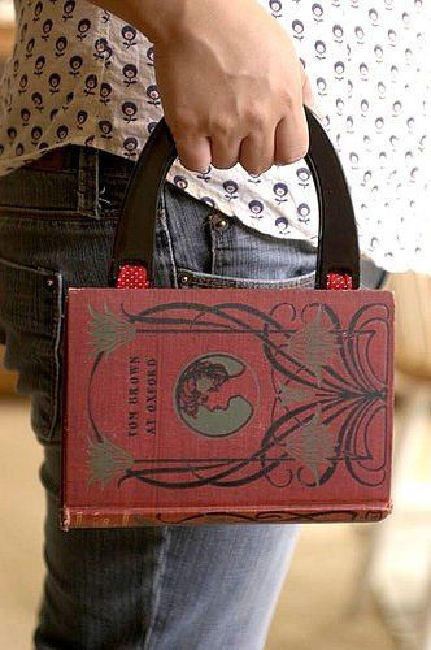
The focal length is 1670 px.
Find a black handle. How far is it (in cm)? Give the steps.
Pixel: (323, 182)
Edge pixels: (123, 203), (352, 208)
Span in pixels = sqrt((352 - 123)^2 + (208 - 203)^2) = 229 px
Real span: about 13.5 cm
Depth = focal length * real span / span in pixels = 1670 * 13.5 / 229 = 98.4 cm
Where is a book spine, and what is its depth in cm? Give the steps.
Pixel: (218, 518)
Edge pixels: (60, 520), (390, 512)
Span in pixels = sqrt((390 - 60)^2 + (520 - 512)^2) = 330 px
Real span: about 19.4 cm
Depth = focal length * real span / span in pixels = 1670 * 19.4 / 330 = 98.2 cm
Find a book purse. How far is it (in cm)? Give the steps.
Pixel: (226, 380)
Edge pixels: (62, 458), (390, 306)
Span in pixels = sqrt((390 - 62)^2 + (458 - 306)^2) = 362 px
Real span: about 21.1 cm
Depth = focal length * real span / span in pixels = 1670 * 21.1 / 362 = 97.3 cm
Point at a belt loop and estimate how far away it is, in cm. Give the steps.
Pixel: (88, 182)
Edge pixels: (87, 147), (91, 217)
Span in pixels = sqrt((91 - 87)^2 + (217 - 147)^2) = 70 px
Real span: about 4.3 cm
Depth = focal length * real span / span in pixels = 1670 * 4.3 / 70 = 102.6 cm
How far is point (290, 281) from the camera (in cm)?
105.8
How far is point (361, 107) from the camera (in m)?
1.077
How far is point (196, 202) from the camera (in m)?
1.028
